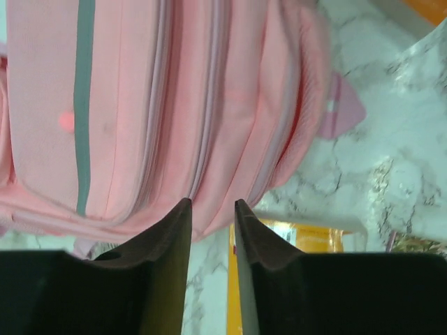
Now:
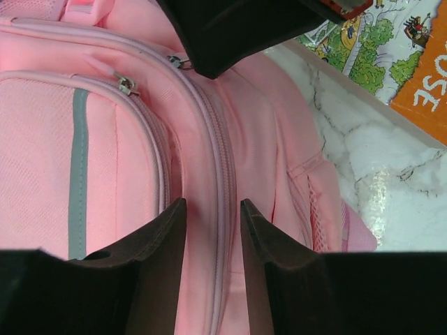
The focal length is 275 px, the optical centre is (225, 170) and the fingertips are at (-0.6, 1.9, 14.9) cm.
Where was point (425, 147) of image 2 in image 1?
[413, 41]
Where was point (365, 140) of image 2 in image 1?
[357, 34]
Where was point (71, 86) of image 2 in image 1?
out of view
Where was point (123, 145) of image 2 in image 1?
out of view
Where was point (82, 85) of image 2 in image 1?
out of view
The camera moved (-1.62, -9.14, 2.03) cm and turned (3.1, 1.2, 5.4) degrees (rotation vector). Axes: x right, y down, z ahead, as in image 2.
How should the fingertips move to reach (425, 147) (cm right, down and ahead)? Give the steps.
Same point in image 1: (413, 41)
Lens distortion: small
Corrected for the turn = (413, 41) rotated by (-3.1, -1.2, -5.4) degrees = (388, 44)
Disparity in y = 44 - 147 = -103 px
Pixels from centre = 44 - 170 = -126 px
Depth = (focal length × move down - pixels from centre × move ahead) / disparity = (275 × (-9.14) - (-126) × 2.03) / (-103) = (-2513.5 - (-255.78)) / (-103) = -2257.72 / (-103) = 21.9 cm
Right of the camera ≈ 16.3 cm
Down from the camera ≈ -1.9 cm
From the fingertips = (right, down, depth) - fingertips = (16.3, -1.9, 21.9) - (-0.6, 1.9, 14.9) = (16.9, -3.8, 7.0) cm
Is that point where the fingertips would close? no
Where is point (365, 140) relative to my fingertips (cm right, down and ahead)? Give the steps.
Same point in image 1: (357, 34)
Lens distortion: small
Corrected for the turn = (357, 34) rotated by (-3.1, -1.2, -5.4) degrees = (335, 42)
Disparity in y = 42 - 140 = -98 px
Pixels from centre = 42 - 170 = -128 px
Depth = (focal length × move down - pixels from centre × move ahead) / disparity = (275 × (-9.14) - (-128) × 2.03) / (-98) = (-2513.5 - (-259.84)) / (-98) = -2253.66 / (-98) = 23.0 cm
Right of the camera ≈ 11.9 cm
Down from the camera ≈ -2.6 cm
From the fingertips = (right, down, depth) - fingertips = (11.9, -2.6, 23.0) - (-0.6, 1.9, 14.9) = (12.5, -4.5, 8.1) cm
Is that point where the fingertips would close? no
